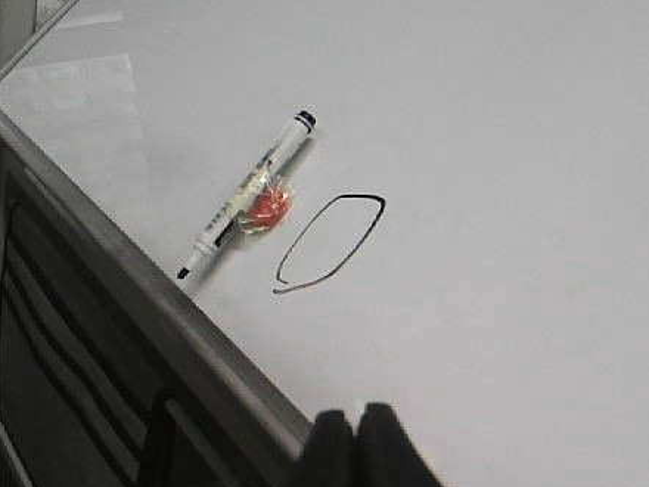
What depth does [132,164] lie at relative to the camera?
0.604 m

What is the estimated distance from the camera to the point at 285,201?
480 mm

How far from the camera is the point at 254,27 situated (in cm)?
62.1

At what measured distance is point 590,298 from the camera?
1.105 feet

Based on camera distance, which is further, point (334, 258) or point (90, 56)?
point (90, 56)

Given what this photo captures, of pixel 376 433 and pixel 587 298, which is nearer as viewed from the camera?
pixel 376 433

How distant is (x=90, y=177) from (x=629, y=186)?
17.36 inches

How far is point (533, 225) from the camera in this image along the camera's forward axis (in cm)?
37.5

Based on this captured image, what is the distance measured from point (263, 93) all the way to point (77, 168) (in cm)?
19.2

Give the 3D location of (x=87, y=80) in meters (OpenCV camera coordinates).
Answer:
(-0.229, -0.158, 0.723)

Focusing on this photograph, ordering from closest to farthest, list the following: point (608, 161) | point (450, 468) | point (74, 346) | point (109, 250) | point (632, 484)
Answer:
point (632, 484), point (450, 468), point (608, 161), point (109, 250), point (74, 346)

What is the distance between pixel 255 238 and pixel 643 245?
242 mm

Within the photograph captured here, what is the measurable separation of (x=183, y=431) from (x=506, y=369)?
30.4 centimetres

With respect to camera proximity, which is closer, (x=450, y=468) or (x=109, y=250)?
(x=450, y=468)

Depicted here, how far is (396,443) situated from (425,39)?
441 millimetres

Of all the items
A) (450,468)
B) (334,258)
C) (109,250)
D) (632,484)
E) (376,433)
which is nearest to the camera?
(376,433)

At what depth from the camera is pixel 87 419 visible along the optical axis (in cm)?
71.0

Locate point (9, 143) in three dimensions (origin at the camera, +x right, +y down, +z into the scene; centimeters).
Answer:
(-30.4, -9.6, 72.4)

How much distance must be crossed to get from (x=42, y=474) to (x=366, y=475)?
864 millimetres

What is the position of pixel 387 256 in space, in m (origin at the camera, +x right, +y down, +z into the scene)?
(0.036, 0.007, 0.414)

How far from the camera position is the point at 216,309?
462mm

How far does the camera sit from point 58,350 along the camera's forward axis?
763 mm

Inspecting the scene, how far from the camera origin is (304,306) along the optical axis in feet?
1.398
